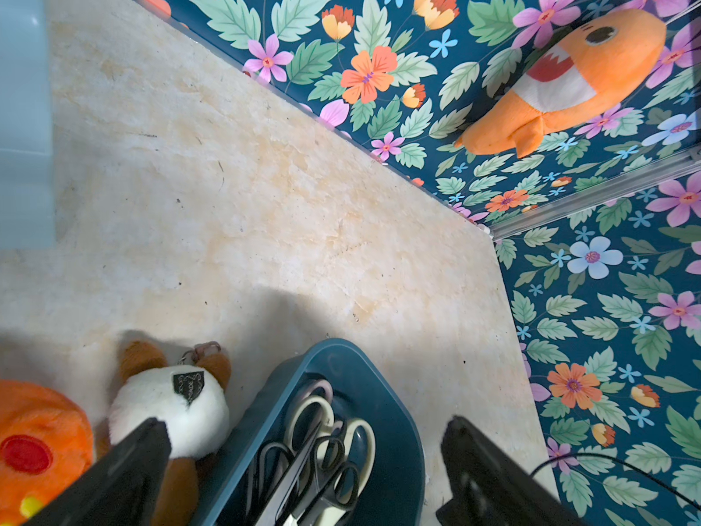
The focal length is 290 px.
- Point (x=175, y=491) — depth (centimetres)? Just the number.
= 15.5
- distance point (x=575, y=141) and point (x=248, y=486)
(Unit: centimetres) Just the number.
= 73.8
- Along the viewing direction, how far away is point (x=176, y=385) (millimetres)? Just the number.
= 172
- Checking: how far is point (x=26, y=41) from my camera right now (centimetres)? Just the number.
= 6.7
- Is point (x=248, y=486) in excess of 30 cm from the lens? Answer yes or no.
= No
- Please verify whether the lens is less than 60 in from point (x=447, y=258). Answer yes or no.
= Yes
